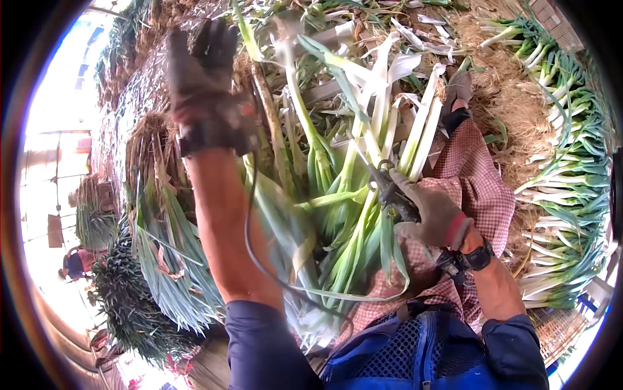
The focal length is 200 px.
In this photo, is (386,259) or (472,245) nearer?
(472,245)

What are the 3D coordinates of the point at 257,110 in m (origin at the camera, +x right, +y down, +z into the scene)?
(-0.188, -0.242, 0.492)

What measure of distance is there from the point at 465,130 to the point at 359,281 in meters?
0.569

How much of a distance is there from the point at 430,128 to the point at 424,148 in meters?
0.054

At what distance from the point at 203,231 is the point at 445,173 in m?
0.661

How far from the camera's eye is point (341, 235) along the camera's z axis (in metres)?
0.452

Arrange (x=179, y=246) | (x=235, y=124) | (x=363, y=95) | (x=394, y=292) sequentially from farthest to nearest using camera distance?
(x=179, y=246)
(x=363, y=95)
(x=394, y=292)
(x=235, y=124)

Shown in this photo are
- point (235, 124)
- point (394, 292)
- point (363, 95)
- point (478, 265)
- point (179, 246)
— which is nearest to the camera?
point (235, 124)

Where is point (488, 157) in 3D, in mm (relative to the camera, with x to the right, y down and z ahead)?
(475, -117, 422)

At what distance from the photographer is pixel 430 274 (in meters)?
0.363

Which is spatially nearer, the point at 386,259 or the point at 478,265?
the point at 478,265

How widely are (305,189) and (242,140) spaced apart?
33.0cm

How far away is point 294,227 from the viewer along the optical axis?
46.5 cm

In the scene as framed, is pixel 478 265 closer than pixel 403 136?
Yes

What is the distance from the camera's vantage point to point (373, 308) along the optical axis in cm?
36.9

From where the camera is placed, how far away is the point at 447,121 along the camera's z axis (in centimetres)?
58.1

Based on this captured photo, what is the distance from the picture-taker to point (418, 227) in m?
0.281

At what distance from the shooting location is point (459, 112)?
1.747 ft

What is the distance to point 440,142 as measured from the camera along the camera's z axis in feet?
2.170

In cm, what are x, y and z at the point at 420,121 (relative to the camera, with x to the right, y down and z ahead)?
(22.6, -17.9, 40.6)

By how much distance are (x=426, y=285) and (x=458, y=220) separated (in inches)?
7.51

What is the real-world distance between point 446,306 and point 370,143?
0.386m

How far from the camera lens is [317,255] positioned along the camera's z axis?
20.38 inches
